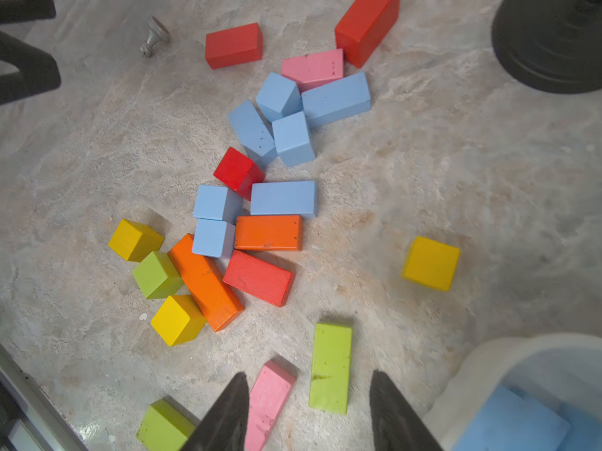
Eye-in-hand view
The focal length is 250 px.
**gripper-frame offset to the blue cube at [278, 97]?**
left by 0.031 meters / up by 0.092 meters / forward by 0.201 meters

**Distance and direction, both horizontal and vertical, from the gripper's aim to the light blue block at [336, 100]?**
right by 0.023 meters / up by 0.090 meters

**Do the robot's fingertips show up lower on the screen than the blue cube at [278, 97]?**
yes

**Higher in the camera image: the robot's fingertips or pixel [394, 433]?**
the robot's fingertips

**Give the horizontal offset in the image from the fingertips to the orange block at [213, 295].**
left by 0.090 meters

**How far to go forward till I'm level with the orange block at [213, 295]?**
roughly 0.125 meters

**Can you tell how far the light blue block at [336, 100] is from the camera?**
roughly 0.237 meters

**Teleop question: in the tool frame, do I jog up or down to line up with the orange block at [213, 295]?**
down

